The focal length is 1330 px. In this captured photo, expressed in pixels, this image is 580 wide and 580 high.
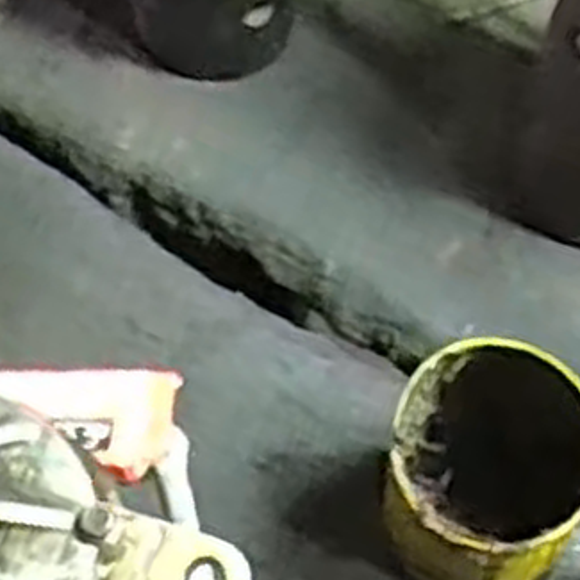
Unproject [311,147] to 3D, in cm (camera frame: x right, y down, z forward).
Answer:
(1.0, -6.7, 63.0)

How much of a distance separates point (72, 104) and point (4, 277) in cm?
8.8

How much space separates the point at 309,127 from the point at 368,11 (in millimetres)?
73

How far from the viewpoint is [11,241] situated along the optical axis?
607 millimetres

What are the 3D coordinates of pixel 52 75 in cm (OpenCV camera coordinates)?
(-11.0, -10.0, 62.8)

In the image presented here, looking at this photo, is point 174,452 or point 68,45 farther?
point 68,45

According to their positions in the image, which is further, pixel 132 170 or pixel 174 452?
pixel 132 170

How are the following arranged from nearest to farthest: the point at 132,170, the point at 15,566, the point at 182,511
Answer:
the point at 15,566, the point at 182,511, the point at 132,170

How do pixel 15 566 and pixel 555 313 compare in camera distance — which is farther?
pixel 555 313

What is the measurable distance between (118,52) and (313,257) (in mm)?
138

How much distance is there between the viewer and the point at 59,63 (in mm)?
630

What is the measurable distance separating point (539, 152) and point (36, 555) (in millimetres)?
310

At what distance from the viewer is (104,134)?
62.3 centimetres

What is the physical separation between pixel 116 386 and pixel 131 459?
0.100 feet

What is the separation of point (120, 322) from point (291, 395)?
0.09m

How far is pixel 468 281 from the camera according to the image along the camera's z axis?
0.59 metres

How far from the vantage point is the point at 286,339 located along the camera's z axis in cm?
58.2

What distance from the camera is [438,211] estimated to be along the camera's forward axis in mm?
608

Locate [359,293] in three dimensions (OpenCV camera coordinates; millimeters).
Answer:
(31, 2, 596)

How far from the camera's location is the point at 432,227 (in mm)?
605

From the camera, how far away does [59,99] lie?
62.6 cm

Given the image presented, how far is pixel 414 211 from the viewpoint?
60.9 cm

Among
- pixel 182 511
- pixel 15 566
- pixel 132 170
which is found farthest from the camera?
pixel 132 170
